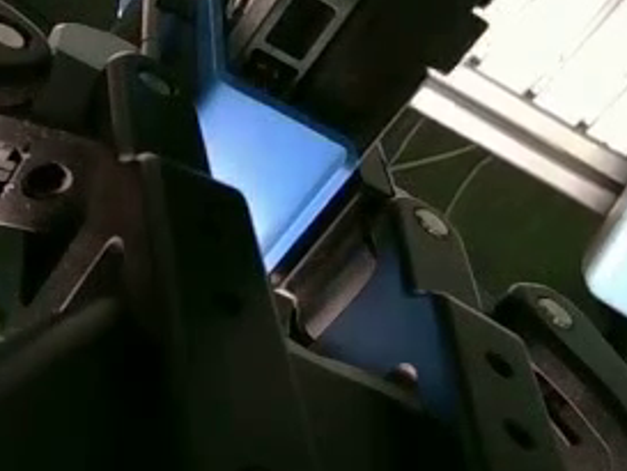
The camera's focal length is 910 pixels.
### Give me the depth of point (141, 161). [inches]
Looks like 3.8 in.

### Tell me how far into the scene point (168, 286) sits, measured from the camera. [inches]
About 3.2 in.

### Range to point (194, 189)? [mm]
Roughly 96 mm.

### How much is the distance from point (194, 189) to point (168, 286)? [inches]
About 0.7 in.

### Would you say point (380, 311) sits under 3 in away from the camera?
nope

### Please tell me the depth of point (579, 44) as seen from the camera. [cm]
Point (579, 44) sits about 51.4 cm away.

